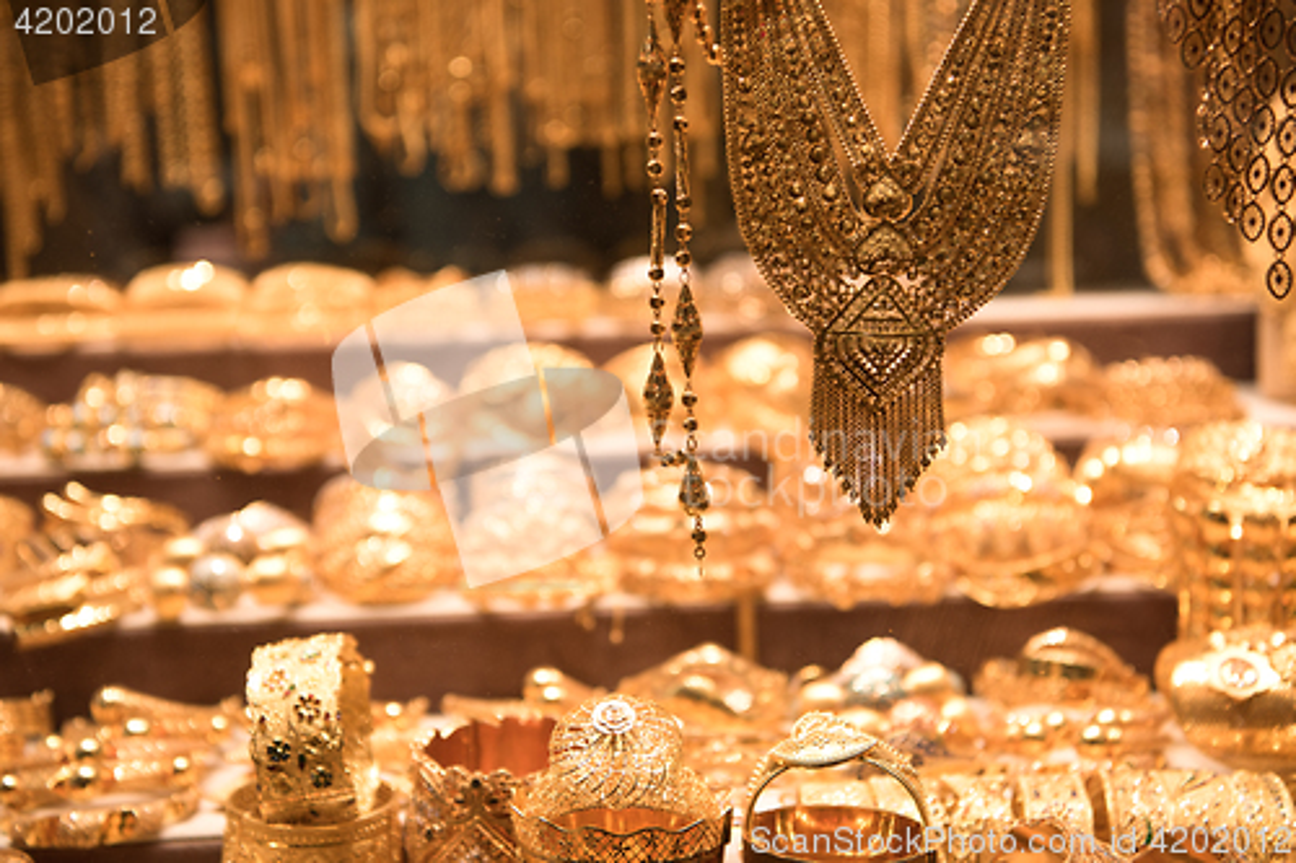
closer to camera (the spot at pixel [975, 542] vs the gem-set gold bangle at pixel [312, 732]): The gem-set gold bangle at pixel [312, 732]
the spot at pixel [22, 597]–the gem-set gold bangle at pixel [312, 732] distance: 21 cm
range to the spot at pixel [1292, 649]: 70 cm
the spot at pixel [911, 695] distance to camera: 75 cm
